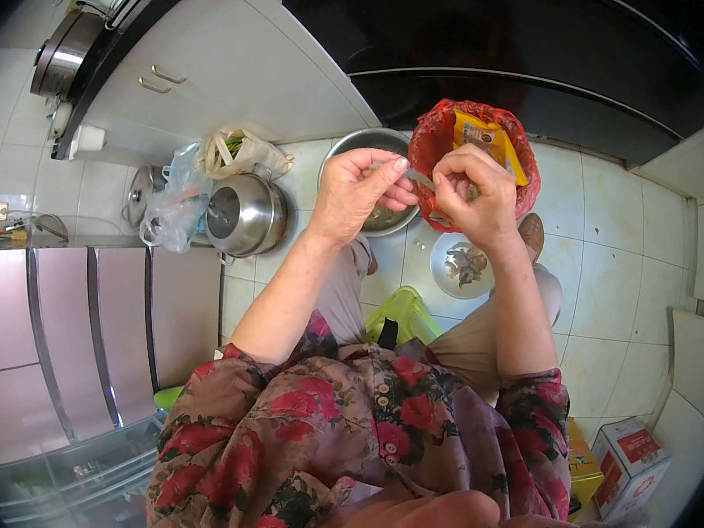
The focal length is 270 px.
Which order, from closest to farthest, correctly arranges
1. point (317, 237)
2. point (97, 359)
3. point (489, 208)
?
point (489, 208) < point (317, 237) < point (97, 359)

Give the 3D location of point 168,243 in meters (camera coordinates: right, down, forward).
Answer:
(-0.596, -0.073, 0.738)

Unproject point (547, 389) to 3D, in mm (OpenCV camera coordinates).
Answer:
(242, 148, 240)

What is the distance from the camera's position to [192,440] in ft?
0.608

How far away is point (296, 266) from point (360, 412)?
0.171 m

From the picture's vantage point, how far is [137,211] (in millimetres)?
937

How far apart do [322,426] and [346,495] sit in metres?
0.077

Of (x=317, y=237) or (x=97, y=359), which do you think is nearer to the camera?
(x=317, y=237)

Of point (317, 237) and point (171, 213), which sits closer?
point (317, 237)

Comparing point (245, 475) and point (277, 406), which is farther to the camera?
point (277, 406)

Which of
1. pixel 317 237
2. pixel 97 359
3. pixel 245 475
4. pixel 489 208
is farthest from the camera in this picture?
pixel 97 359

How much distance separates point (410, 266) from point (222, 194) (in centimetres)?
65.0

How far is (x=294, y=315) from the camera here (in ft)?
1.039

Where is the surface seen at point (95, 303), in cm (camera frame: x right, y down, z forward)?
(-79.0, 11.3, 54.8)

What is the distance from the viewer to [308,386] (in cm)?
26.8

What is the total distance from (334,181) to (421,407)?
0.258 metres

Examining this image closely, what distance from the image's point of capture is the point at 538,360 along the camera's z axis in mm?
264

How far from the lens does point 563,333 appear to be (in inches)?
25.05

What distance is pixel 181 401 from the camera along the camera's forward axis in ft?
0.775

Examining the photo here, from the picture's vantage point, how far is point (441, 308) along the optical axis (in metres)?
0.795

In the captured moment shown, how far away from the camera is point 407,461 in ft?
0.671

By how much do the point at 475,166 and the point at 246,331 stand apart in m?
0.309

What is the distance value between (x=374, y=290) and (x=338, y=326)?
401 millimetres
